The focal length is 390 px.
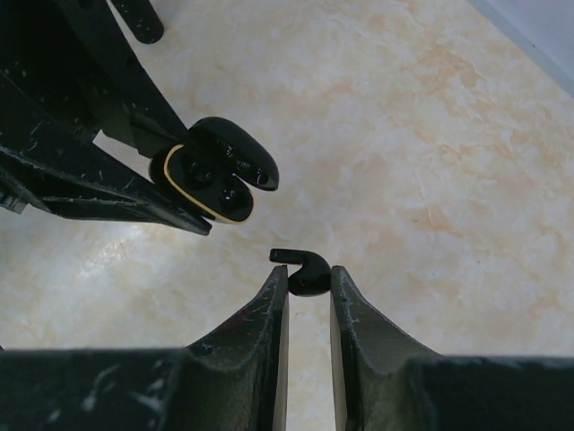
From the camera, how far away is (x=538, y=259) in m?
0.424

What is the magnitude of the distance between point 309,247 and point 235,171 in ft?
0.852

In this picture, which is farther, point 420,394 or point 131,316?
point 131,316

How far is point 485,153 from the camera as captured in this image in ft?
1.488

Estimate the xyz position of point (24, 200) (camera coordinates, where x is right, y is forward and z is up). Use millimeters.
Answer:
(-126, 198, 7)

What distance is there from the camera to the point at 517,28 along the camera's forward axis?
1.587 feet

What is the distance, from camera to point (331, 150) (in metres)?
0.469

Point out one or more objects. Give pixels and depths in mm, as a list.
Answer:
- open case (213, 184): 192 mm

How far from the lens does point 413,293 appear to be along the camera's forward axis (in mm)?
428

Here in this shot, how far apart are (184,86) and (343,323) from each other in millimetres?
472

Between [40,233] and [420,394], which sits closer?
[420,394]

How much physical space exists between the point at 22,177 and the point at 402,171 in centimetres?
38.0

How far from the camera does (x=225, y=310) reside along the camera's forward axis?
44.0cm

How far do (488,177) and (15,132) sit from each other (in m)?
0.456

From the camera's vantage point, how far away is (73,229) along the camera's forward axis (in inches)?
18.56

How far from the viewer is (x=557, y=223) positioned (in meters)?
0.431

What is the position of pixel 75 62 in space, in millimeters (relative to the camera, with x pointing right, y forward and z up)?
(-87, 169, 64)

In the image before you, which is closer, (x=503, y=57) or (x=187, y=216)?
(x=187, y=216)
